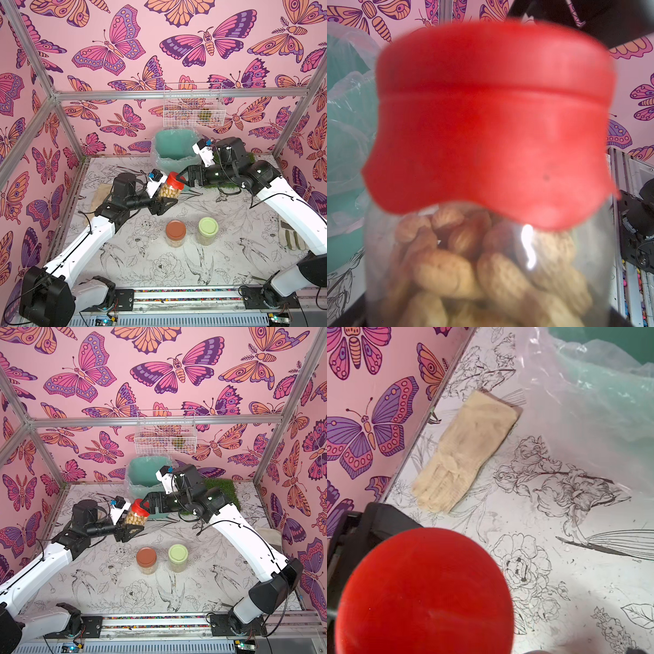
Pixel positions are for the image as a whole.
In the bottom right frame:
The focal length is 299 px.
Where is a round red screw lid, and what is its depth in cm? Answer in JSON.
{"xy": [426, 630], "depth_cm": 9.9}
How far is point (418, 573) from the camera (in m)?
0.104
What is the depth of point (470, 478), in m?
0.550
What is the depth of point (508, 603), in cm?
10.9
